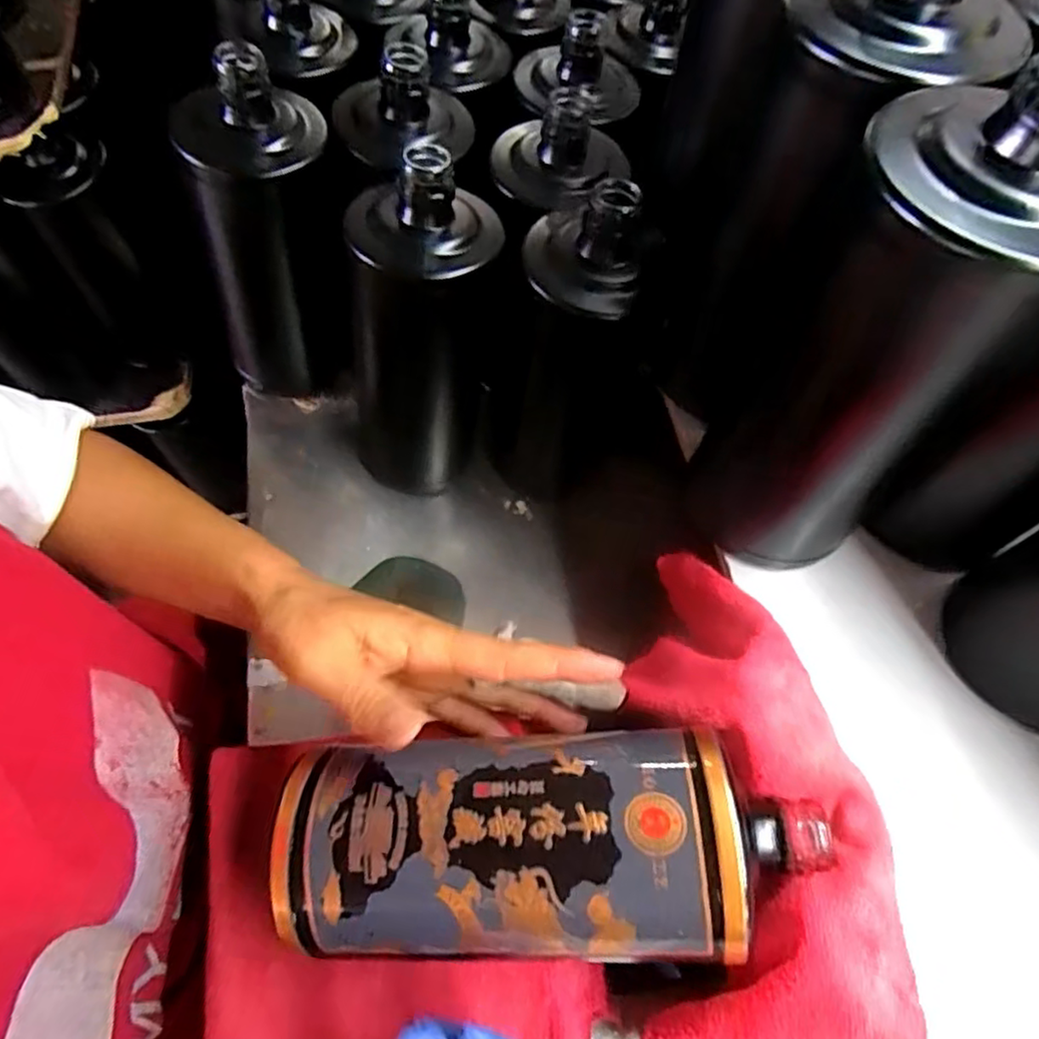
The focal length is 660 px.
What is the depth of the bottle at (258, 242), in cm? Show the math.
Opposite edges: (219, 43), (320, 390)
Actual size ~ 22.0 cm
Size in the image = sqrt((320 - 219)**2 + (390 - 43)**2) = 361 px
Distance from the camera = focal length * actual size / size in the image = 660 * 22.0 / 361 = 40.2 cm
